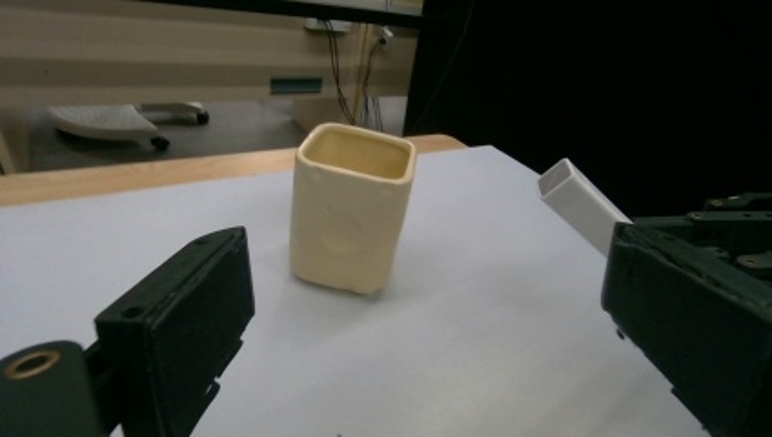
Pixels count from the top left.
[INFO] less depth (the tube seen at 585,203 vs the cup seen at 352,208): tube
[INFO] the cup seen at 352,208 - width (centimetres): 8
